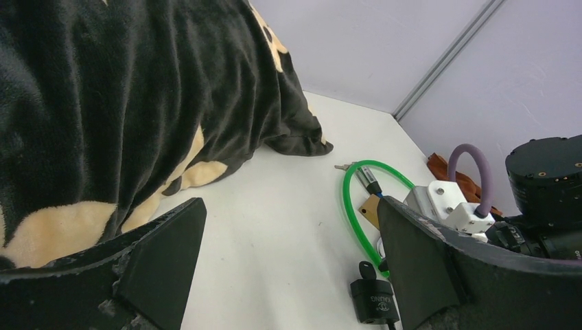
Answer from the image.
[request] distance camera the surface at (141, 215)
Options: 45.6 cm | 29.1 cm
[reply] 29.1 cm
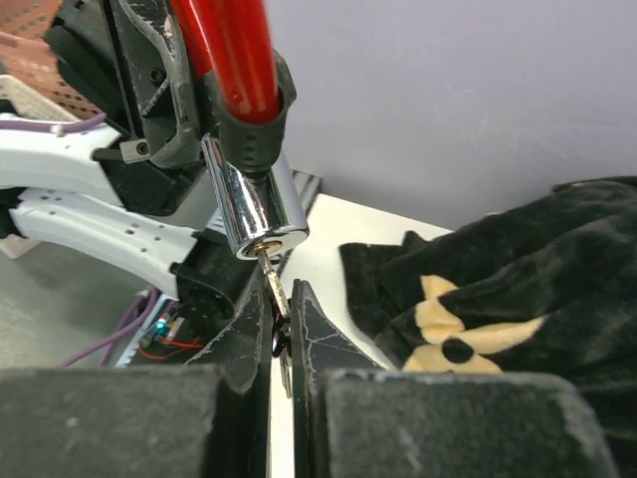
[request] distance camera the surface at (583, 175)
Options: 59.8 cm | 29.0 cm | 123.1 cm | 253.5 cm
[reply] 59.8 cm
